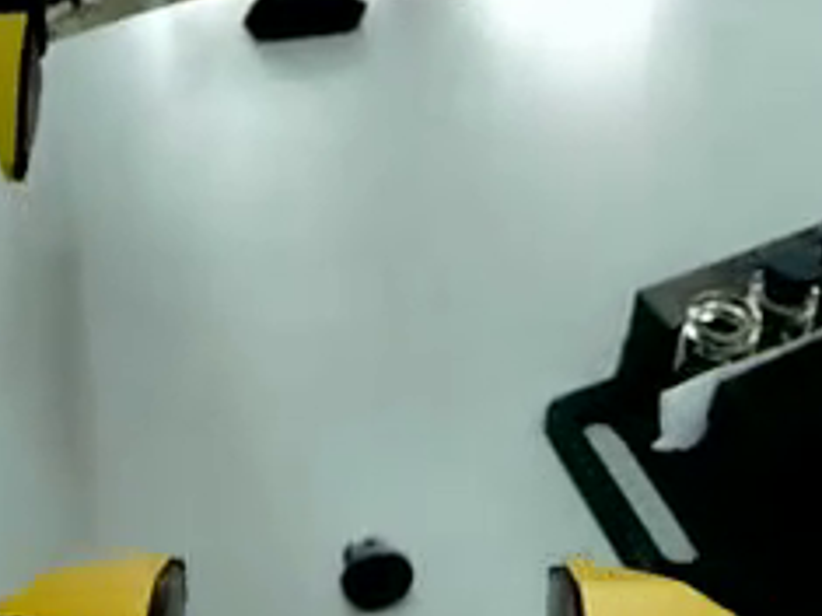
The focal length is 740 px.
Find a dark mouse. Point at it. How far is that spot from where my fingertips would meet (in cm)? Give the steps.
Where the fingertips would meet: at (368, 553), depth ≈ 12.5 cm
Dark mouse: at (288, 12), depth ≈ 55.7 cm
Forward = object depth − fingertip depth = 55.7 − 12.5 = 43.2 cm
Right of the fingertips ≈ -4.9 cm
Down from the fingertips ≈ -21.8 cm
Total distance = √(forward² + right² + down²) = √(43.2² + (-4.9)² + (-21.8)²) = 48.6 cm
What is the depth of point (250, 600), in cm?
18.0
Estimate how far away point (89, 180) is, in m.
0.407
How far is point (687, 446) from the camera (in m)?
0.173
